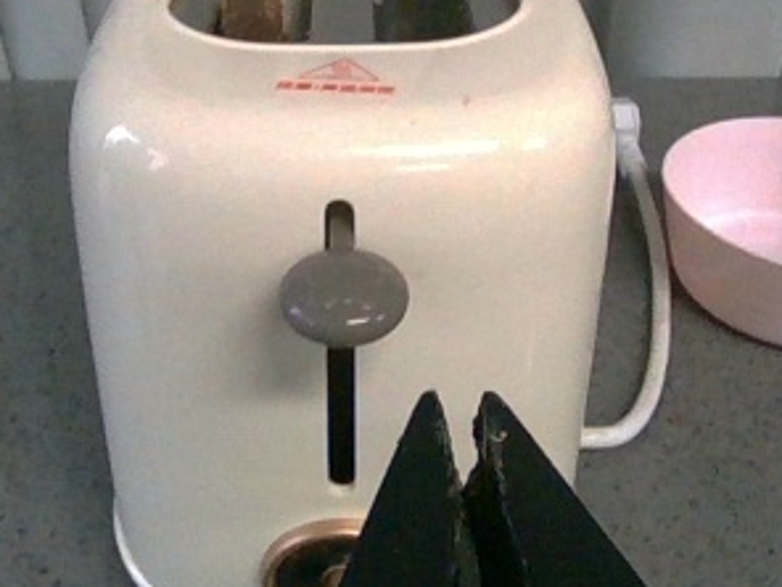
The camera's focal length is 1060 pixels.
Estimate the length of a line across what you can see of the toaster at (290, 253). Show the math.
Actual size ≈ 11.7 cm
Edge pixels: (82, 278), (609, 216)
Size in the image = √((609 - 82)² + (278 - 216)²) = 531 px
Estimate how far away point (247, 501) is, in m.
0.245
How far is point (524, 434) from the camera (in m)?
0.089
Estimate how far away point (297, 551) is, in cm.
24.6
